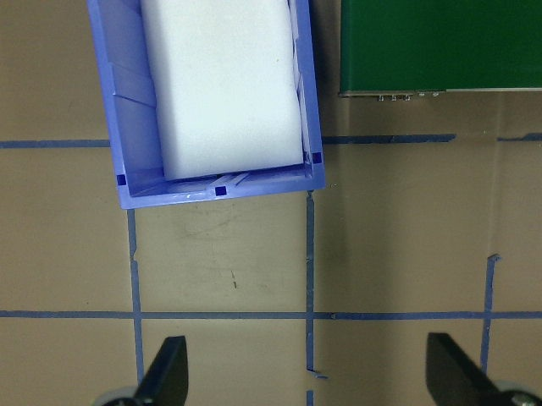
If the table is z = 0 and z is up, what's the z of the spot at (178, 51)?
~3.8cm
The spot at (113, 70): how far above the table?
~13.6cm
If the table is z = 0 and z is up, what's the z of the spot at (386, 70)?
~7.0cm
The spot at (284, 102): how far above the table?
~3.4cm
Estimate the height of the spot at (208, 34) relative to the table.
~3.6cm
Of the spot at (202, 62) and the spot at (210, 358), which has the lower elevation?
The spot at (210, 358)
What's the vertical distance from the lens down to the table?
~50.9cm
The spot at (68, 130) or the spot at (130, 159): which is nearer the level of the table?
The spot at (68, 130)
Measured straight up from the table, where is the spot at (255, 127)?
~3.5cm
